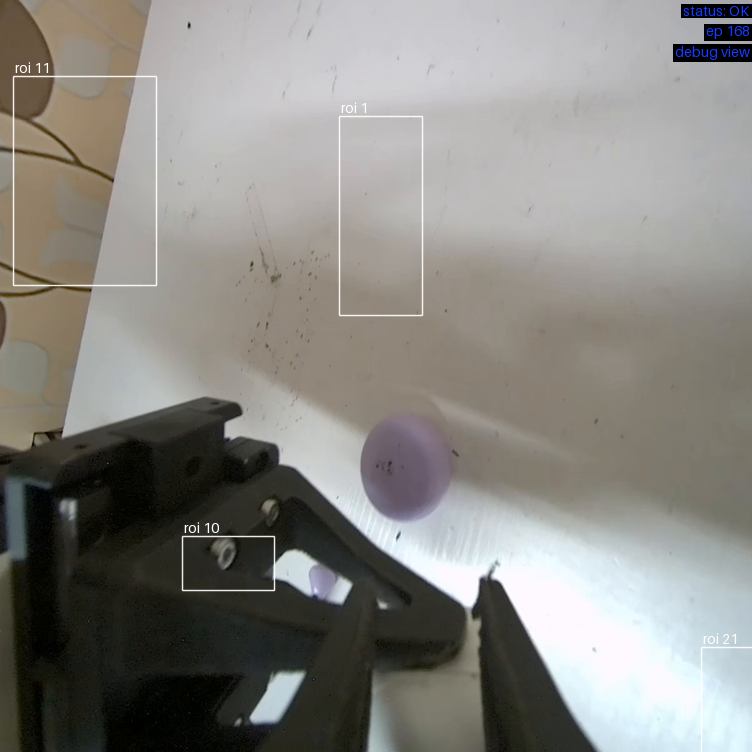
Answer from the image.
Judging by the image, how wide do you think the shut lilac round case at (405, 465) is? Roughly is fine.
About 46 mm across.
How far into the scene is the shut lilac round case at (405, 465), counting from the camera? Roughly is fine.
Maybe 196 mm.
